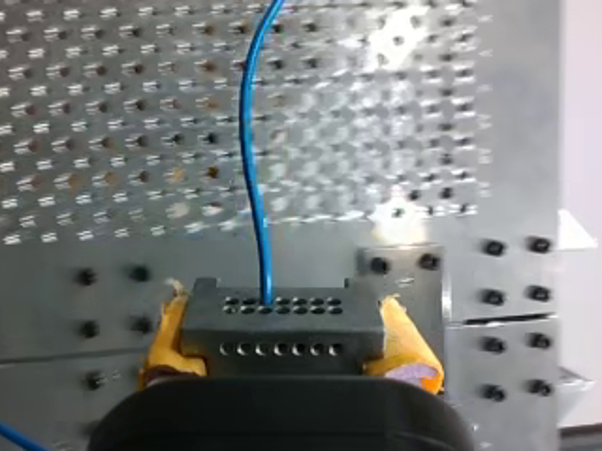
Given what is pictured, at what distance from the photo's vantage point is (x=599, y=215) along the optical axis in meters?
0.406

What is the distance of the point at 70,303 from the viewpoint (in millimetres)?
316

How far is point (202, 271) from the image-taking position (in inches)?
12.84

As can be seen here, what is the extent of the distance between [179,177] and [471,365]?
211mm

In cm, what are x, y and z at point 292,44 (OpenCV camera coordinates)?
(-0.5, -10.4, 32.7)

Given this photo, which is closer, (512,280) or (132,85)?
(132,85)

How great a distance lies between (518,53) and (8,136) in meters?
0.296

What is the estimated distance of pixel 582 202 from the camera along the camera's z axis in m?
0.407

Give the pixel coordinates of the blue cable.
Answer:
(251, 186)

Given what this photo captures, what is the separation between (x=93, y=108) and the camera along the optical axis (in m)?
0.314

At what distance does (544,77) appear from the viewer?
13.78 inches

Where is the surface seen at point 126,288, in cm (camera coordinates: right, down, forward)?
(-10.0, 3.6, 32.0)

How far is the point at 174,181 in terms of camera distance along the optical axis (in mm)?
321

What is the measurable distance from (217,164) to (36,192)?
10.1 centimetres

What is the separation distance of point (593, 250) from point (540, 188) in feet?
0.296

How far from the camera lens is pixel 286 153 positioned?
330mm

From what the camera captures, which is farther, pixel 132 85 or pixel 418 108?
pixel 418 108

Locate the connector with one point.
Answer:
(283, 320)
